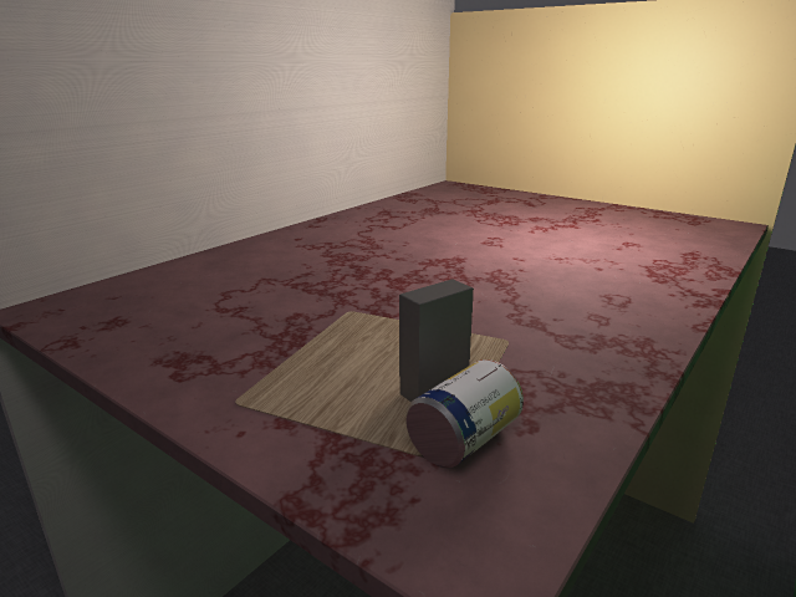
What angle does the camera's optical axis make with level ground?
23°
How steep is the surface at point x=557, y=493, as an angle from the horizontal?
0°
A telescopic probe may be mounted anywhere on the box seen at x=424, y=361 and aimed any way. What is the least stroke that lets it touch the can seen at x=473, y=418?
3.0 cm
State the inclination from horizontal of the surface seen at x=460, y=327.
90°
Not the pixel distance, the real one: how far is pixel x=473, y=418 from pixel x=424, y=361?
11.5 cm
